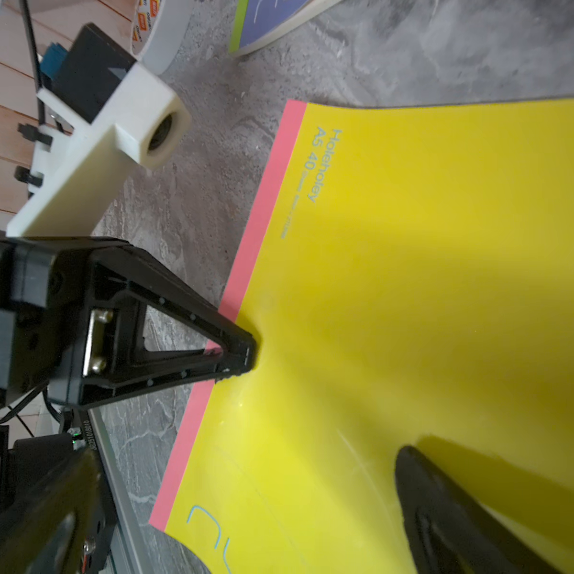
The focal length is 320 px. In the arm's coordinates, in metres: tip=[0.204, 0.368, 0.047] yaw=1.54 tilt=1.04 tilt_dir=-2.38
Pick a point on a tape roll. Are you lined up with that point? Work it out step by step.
Tape roll: at (152, 37)
Going straight down, the gripper lands at: (326, 445)
Error right in the picture ≈ -0.148 m
Error up in the picture ≈ 0.270 m
Picture right, in the arm's axes = (cos(yaw), sin(yaw)) = (cos(1.54), sin(1.54)) = (0.031, 1.000)
Picture up, in the arm's axes = (-sin(yaw), cos(yaw)) = (-1.000, 0.031)
Move = error right * picture right + error up * picture up = -0.148 * (0.031, 1.000) + 0.270 * (-1.000, 0.031) = (-0.275, -0.140) m
Goal = tip + move = (0.204, 0.368) + (-0.275, -0.140) = (-0.071, 0.228) m
Distance to move = sqrt((-0.275)^2 + (-0.140)^2) = 0.309 m
Lined up (within 0.02 m)? 0.309 >= 0.02, so no
